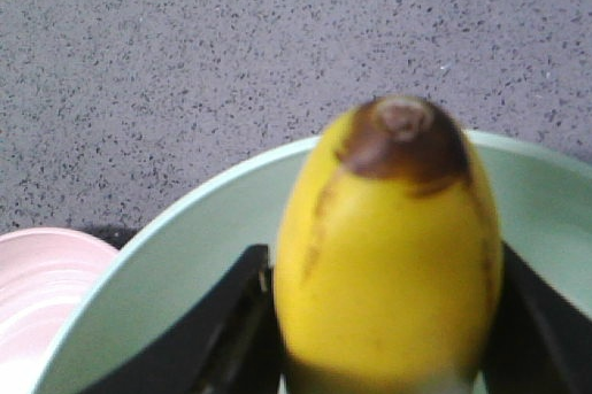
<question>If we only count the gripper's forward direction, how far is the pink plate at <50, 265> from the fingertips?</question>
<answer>Approx. 12.7 centimetres.</answer>
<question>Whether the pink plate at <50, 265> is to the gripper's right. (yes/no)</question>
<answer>No.</answer>
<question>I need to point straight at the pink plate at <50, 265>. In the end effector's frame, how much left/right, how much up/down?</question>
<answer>Left 15.0 centimetres and down 8.2 centimetres.</answer>
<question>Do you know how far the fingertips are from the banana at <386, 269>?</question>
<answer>Approx. 4.0 centimetres.</answer>
